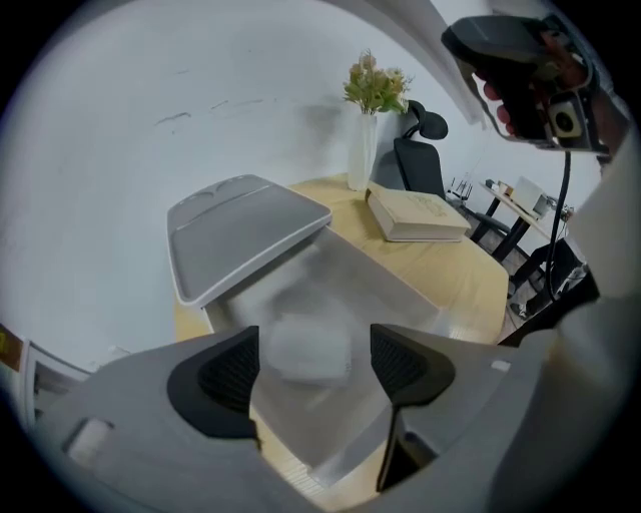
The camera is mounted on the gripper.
**Question:** Which is the far one, the spot at pixel (x=190, y=273) or the box at (x=401, y=294)?
**Answer:** the box at (x=401, y=294)

**Question:** What's the range from the camera to the spot at pixel (x=183, y=212)? (Unit: cm)
**Answer:** approx. 20.4 centimetres

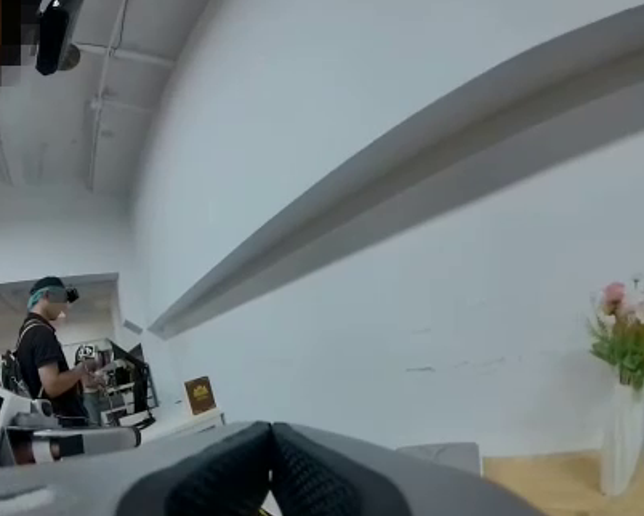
**Question:** Which is the far one, the spot at pixel (x=76, y=149) or the spot at pixel (x=327, y=146)?
**Answer:** the spot at pixel (x=76, y=149)

**Question:** What's the range from the camera to the spot at pixel (x=162, y=382)? (Unit: cm)
**Answer:** approx. 193.7 centimetres

